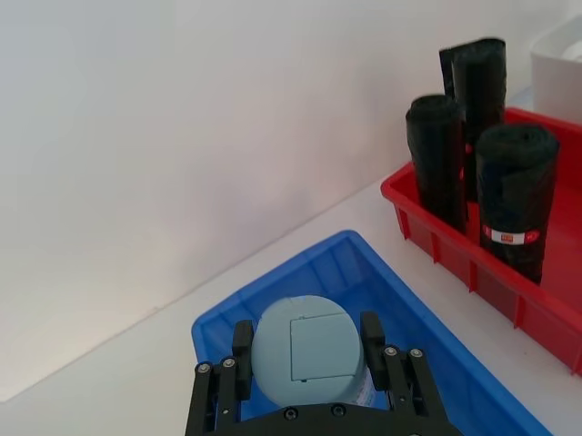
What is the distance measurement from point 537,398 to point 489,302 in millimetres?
80

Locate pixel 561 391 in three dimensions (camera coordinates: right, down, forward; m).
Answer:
(0.193, 0.129, 0.255)

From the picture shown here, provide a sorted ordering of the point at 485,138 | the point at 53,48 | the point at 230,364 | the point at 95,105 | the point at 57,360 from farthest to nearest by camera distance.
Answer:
the point at 57,360 > the point at 95,105 > the point at 53,48 > the point at 485,138 > the point at 230,364

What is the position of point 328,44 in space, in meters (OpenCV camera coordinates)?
(0.038, -0.177, 0.376)

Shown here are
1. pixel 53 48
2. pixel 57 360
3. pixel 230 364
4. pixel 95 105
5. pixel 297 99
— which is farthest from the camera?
pixel 57 360

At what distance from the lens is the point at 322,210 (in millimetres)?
491

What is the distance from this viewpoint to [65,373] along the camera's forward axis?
1.401ft

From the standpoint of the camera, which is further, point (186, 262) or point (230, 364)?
point (186, 262)

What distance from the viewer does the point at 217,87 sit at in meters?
0.352

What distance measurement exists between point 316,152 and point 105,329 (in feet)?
1.117

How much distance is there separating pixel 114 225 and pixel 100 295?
9.7 centimetres

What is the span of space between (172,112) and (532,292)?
33.5 cm

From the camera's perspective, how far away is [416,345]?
0.301 metres

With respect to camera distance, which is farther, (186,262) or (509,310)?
(186,262)

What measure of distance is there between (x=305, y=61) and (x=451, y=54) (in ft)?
0.469

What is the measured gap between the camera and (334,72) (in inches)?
15.53

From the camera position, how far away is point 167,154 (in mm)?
365

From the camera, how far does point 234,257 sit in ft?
1.539

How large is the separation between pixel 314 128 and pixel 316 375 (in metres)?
0.313

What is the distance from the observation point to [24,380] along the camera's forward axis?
42.3 centimetres

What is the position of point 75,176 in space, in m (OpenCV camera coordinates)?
(-0.207, -0.035, 0.339)

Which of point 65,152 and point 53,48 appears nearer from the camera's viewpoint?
point 53,48

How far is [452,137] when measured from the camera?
28.6cm
